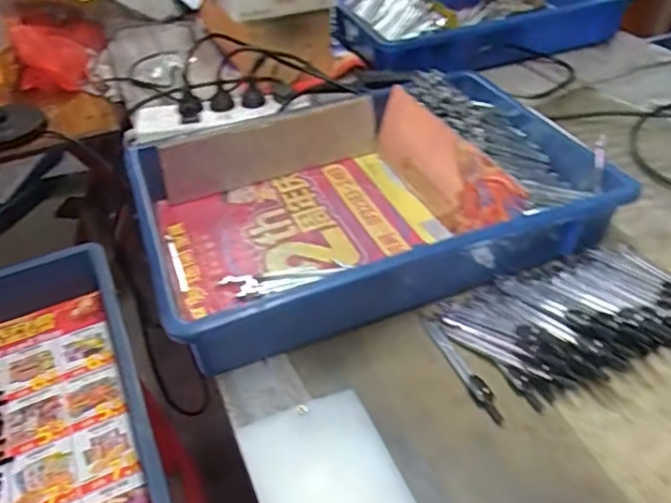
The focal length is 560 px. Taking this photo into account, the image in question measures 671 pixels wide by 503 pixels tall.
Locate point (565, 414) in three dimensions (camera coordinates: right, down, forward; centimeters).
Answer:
(17.0, 12.0, 41.3)

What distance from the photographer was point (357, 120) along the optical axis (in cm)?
63.8

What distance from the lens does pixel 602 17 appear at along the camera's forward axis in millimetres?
825

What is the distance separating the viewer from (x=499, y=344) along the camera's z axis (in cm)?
44.7

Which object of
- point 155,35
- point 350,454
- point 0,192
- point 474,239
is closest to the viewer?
point 350,454

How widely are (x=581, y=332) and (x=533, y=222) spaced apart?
10.2 cm

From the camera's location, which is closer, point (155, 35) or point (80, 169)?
point (155, 35)

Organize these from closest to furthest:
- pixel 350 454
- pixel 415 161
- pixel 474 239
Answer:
pixel 350 454 → pixel 474 239 → pixel 415 161

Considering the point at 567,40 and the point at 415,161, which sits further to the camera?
the point at 567,40

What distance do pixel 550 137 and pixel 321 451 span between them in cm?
40.3

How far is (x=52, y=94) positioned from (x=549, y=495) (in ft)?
3.345

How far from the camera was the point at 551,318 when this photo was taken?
0.441 metres

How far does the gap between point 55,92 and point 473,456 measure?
3.162 ft

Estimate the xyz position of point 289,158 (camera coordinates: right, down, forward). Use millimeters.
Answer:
(-53, -106, 633)

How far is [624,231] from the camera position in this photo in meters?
0.554

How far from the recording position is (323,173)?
0.648 m

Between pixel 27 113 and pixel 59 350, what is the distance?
18.52 inches

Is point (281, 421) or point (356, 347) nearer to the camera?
point (281, 421)

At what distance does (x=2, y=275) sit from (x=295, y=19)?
0.515 metres

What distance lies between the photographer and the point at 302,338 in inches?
18.04

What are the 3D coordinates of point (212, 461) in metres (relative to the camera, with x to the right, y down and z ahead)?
(-0.222, 0.377, 1.004)

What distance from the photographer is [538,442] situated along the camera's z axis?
1.312 ft

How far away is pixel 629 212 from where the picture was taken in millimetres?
585
